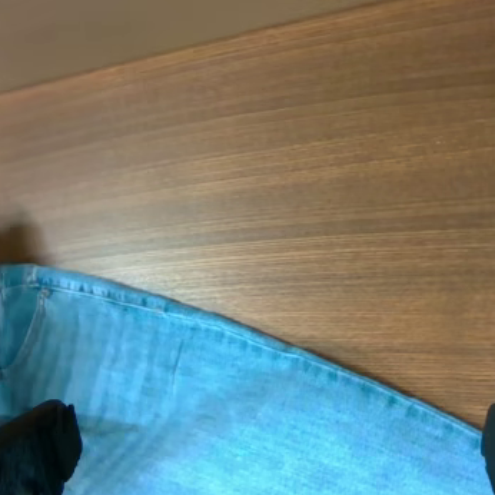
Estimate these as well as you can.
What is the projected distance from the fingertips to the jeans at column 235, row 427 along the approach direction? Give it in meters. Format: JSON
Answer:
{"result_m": 0.225}
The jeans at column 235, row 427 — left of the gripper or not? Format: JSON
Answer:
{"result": true}
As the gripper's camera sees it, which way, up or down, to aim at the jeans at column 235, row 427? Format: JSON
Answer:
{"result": "down"}
